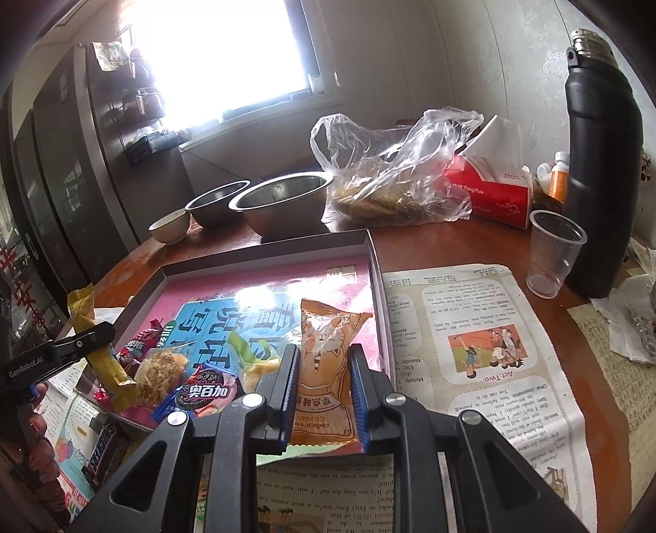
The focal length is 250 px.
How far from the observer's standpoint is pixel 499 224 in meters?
0.309

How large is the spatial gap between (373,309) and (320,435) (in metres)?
0.136

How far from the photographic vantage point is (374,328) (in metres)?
0.196

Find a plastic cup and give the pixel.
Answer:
[554, 253]

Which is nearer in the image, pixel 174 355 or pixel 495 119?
pixel 174 355

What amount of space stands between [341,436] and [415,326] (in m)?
0.131

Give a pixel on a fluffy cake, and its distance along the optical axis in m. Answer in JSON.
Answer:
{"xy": [161, 374], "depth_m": 0.161}

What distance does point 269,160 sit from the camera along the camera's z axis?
1.207m

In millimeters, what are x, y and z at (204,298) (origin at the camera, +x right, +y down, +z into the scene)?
(-147, 14, 282)

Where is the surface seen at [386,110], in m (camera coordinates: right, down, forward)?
(0.309, -0.901, 1.033)

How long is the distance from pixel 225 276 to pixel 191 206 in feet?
1.143

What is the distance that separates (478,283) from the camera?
8.85 inches

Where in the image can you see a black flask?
[597, 176]

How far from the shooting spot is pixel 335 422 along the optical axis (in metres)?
0.100

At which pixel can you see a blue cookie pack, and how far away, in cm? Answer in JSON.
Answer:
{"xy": [201, 392], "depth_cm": 14.7}

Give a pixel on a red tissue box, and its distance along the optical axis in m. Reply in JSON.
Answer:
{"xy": [491, 193], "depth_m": 0.295}

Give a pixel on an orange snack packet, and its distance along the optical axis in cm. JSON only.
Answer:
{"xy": [329, 349], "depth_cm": 10.7}

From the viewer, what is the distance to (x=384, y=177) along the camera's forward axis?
27.0 centimetres

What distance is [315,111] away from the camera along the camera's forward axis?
105.2 cm

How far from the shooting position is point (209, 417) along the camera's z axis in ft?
0.233

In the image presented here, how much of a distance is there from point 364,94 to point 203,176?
3.225 ft

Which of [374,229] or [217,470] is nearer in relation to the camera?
[217,470]

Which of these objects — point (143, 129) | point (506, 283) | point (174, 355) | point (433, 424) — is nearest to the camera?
point (433, 424)
